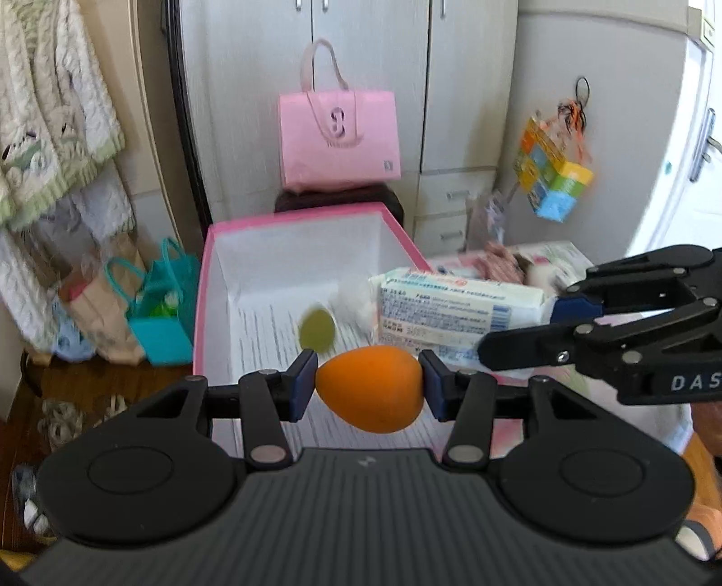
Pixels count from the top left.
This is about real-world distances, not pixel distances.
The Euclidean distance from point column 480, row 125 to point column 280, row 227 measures 99.2cm.
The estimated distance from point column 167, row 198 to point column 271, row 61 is 57.7cm.
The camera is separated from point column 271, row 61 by 74.6cm.
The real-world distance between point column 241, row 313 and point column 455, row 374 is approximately 33.3cm.
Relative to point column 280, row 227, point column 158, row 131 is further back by 50.7cm.
